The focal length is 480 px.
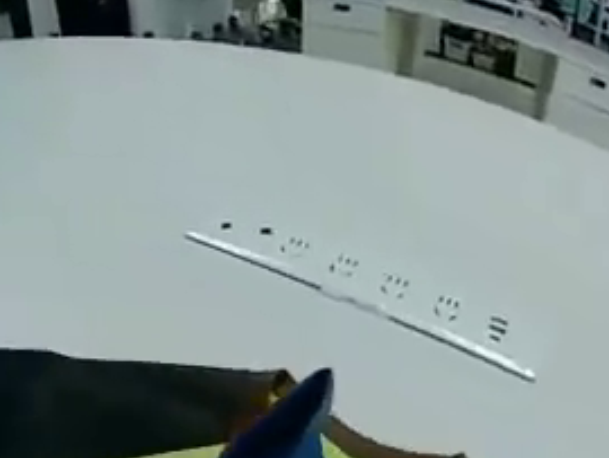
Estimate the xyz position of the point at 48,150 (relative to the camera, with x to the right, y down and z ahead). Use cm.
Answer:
(-30.3, -10.6, 51.5)

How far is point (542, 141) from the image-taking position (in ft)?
2.26

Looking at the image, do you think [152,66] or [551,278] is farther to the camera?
[152,66]

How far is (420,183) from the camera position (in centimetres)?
50.2

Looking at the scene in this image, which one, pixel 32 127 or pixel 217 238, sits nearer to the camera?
pixel 217 238

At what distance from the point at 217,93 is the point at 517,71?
429.8 centimetres

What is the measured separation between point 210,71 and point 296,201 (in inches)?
17.82

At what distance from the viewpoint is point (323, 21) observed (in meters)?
2.06

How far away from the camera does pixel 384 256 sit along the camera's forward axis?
0.39 meters

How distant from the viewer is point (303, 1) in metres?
2.04

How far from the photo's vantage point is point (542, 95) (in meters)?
2.09

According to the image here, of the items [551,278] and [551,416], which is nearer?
[551,416]

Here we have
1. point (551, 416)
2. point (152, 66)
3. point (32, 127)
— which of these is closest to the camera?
point (551, 416)

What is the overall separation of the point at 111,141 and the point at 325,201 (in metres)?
0.27

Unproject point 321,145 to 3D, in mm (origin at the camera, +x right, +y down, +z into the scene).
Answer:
(22, -98, 557)

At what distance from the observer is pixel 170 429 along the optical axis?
0.23m

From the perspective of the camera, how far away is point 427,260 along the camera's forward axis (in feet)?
1.28

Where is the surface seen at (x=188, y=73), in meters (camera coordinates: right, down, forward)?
(-0.185, -0.273, 0.775)

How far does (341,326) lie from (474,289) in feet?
0.41

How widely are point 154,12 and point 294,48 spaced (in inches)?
30.62

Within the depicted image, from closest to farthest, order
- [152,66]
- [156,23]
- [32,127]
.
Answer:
1. [32,127]
2. [152,66]
3. [156,23]

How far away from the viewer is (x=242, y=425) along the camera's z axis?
0.24 m

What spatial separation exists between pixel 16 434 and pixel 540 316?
15.16 inches
